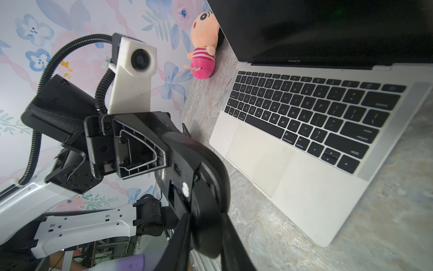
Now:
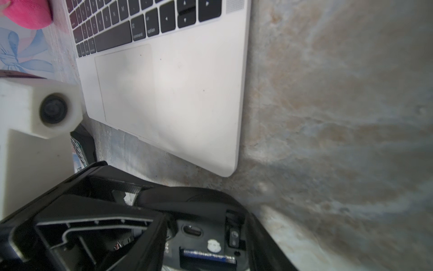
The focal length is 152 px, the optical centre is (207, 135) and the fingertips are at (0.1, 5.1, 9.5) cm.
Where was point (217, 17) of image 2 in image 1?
[350, 173]
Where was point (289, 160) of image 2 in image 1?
[367, 261]
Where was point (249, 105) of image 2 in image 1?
[351, 218]
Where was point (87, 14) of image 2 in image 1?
[250, 102]
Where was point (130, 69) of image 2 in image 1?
[269, 149]
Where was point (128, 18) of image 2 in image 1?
[284, 128]
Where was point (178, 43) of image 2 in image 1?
[316, 164]
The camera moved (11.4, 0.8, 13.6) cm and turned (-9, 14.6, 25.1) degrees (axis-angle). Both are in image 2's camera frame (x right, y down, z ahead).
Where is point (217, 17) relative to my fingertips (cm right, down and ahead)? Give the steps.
Same point in image 1: (350, 173)
Lens distortion: small, but non-square pixels can throw off triangulation
Estimated depth: about 9.1 cm
Right of the camera: about 0.7 cm
Down from the camera: about -6.7 cm
From the fingertips = (right, down, depth) - fingertips = (0.7, -6.7, 9.1) - (0.1, 5.1, 9.5) = (0.6, -11.8, -0.4) cm
Between the fingers? no
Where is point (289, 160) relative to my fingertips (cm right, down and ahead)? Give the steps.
Same point in image 1: (367, 261)
Lens distortion: small, but non-square pixels can throw off triangulation
Estimated depth: about 9.1 cm
Right of the camera = (x - centre x) * depth / focal length = (289 - 207) * 9.1 / 152 = 4.9 cm
Down from the camera = (y - centre y) * depth / focal length = (160 - 135) * 9.1 / 152 = 1.5 cm
From the fingertips = (right, down, depth) - fingertips = (4.9, 1.5, 9.1) - (0.1, 5.1, 9.5) = (4.8, -3.6, -0.4) cm
Between the fingers? no
